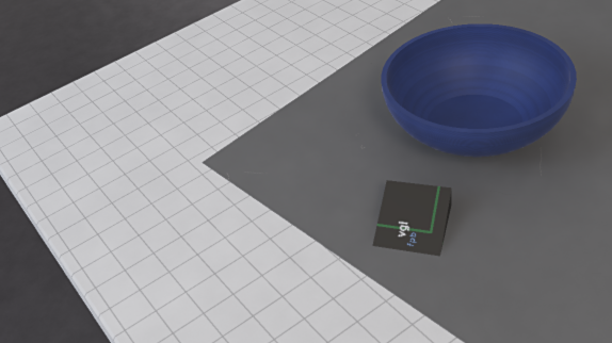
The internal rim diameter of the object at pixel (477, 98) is 130 mm.
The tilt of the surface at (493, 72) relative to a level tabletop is 45°.
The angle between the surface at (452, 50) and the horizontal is 67°.
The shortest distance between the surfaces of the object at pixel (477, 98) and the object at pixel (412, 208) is 28 mm.
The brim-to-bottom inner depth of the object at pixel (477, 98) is 47 mm.
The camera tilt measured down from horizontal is 42°.
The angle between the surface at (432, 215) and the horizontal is 18°.
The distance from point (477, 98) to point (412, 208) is 141 mm.
